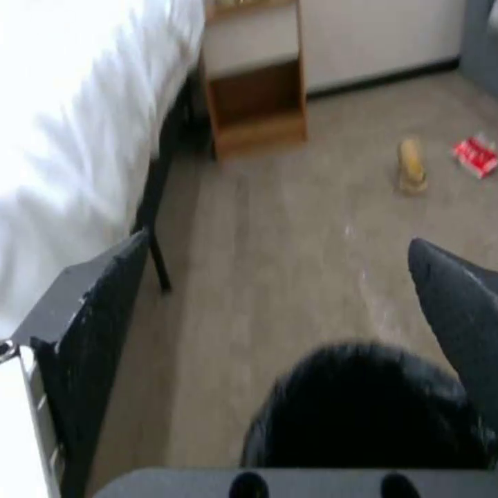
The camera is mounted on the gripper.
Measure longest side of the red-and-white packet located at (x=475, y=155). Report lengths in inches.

5.8 inches or so.

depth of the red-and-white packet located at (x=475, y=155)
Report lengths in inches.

Approximately 44.4 inches.

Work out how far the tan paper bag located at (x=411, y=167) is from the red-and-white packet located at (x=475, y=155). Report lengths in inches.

roughly 9.8 inches

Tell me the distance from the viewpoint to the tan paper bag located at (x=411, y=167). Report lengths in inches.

Approximately 42.4 inches.

